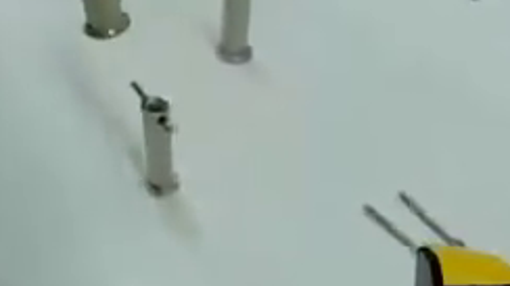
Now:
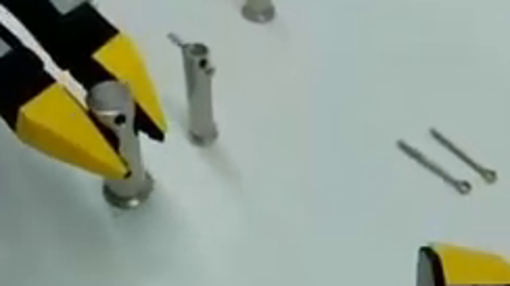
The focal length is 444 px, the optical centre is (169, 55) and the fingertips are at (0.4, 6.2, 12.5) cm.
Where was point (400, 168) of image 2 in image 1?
[365, 233]
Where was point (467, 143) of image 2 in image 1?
[435, 210]
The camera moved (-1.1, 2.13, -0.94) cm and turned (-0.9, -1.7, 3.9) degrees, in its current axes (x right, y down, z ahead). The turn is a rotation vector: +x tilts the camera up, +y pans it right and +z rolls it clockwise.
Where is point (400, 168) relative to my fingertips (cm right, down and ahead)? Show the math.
In image 1: (365, 233)
Lens distortion: too large to triangulate
Depth ≈ 21.4 cm
Right of the camera ≈ 12.6 cm
Down from the camera ≈ 6.2 cm
Offset = (right, down, depth) - fingertips = (12.6, 6.2, 21.4) - (0.4, 6.2, 12.5) = (12.2, 0.0, 8.9) cm
Between the fingers? no
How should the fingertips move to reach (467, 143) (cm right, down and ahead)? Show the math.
In image 1: (435, 210)
Lens distortion: too large to triangulate
Depth ≈ 21.8 cm
Right of the camera ≈ 17.7 cm
Down from the camera ≈ 5.2 cm
Offset = (right, down, depth) - fingertips = (17.7, 5.2, 21.8) - (0.4, 6.2, 12.5) = (17.3, -1.0, 9.3) cm
Between the fingers? no
